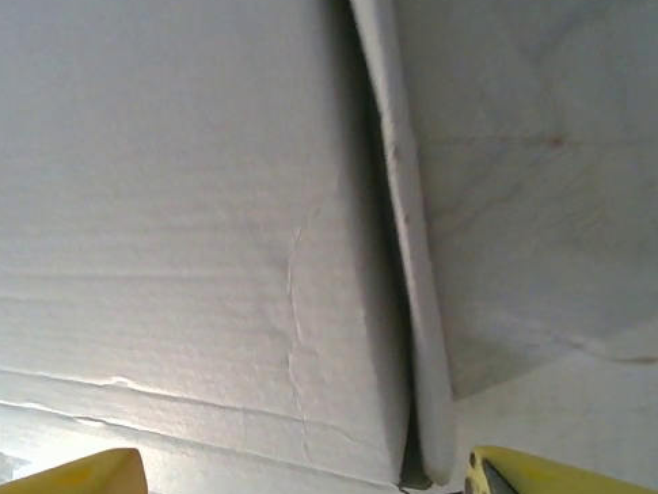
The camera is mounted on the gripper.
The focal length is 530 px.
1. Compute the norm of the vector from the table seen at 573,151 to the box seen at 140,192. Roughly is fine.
Estimated: 100 mm.
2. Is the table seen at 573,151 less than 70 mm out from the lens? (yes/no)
no
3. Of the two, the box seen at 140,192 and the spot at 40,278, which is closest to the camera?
That's the box seen at 140,192.
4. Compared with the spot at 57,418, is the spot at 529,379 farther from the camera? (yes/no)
no
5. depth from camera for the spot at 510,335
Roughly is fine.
Depth: 129 mm.
